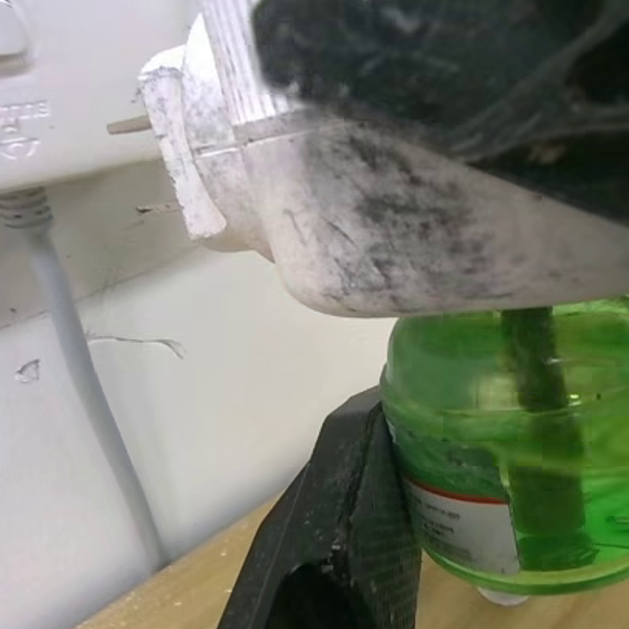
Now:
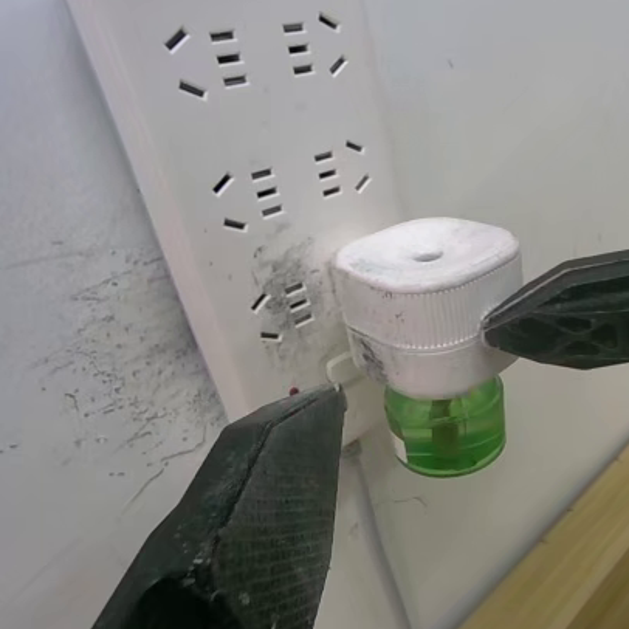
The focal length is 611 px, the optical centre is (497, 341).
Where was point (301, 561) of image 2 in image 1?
on the gripper
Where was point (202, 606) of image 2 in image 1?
on the gripper
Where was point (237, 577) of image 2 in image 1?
on the gripper
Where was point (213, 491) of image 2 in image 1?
on the gripper
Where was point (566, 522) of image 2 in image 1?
hidden
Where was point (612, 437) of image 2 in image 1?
hidden
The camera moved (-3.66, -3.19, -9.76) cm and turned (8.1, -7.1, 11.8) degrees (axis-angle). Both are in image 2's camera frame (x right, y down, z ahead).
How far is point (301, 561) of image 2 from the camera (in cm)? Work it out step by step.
Same point in image 1: it moves with the camera, so can't triangulate
Depth ≈ 7.9 cm
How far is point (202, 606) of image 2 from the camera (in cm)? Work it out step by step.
Same point in image 1: it moves with the camera, so can't triangulate
Depth ≈ 6.1 cm
